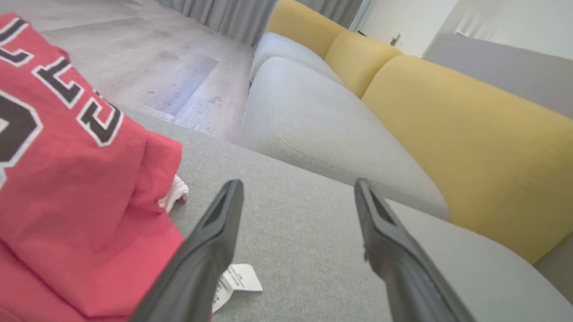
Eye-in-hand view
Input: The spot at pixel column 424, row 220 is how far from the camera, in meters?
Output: roughly 0.493 m
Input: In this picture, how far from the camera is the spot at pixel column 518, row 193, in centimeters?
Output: roughly 67.5 cm
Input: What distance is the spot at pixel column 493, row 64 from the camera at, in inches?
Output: roughly 49.1 in
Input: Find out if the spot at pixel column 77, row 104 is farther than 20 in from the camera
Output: no
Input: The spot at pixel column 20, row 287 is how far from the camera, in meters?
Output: roughly 0.128 m
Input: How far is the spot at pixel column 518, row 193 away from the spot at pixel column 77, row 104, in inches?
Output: roughly 34.3 in
